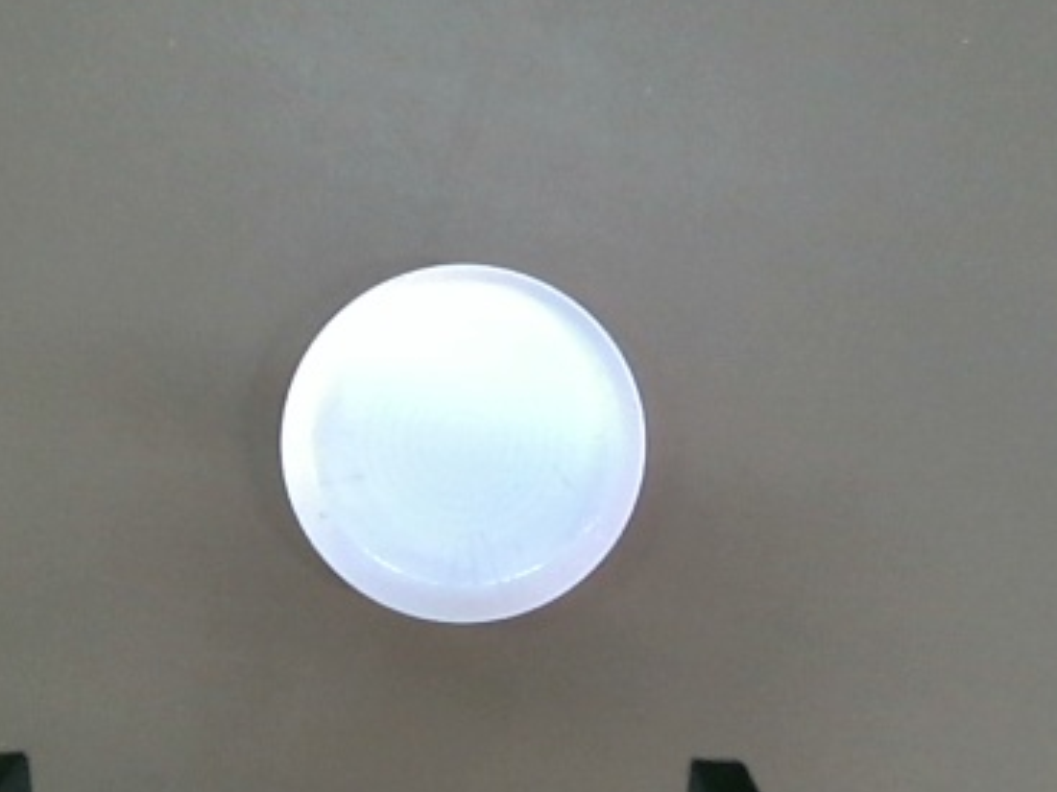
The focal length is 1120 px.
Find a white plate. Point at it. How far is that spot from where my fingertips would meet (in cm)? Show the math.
Where the fingertips would meet: at (371, 787), depth ≈ 16.4 cm
White plate: at (459, 447), depth ≈ 57.7 cm
Forward = object depth - fingertip depth = 57.7 - 16.4 = 41.3 cm
Right of the fingertips ≈ 1.8 cm
Down from the fingertips ≈ -2.6 cm
Straight-line distance = √(forward² + right² + down²) = √(41.3² + 1.8² + (-2.6)²) = 41.4 cm
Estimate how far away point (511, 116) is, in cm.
56.5
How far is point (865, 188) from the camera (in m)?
0.566
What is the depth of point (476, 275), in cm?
55.8
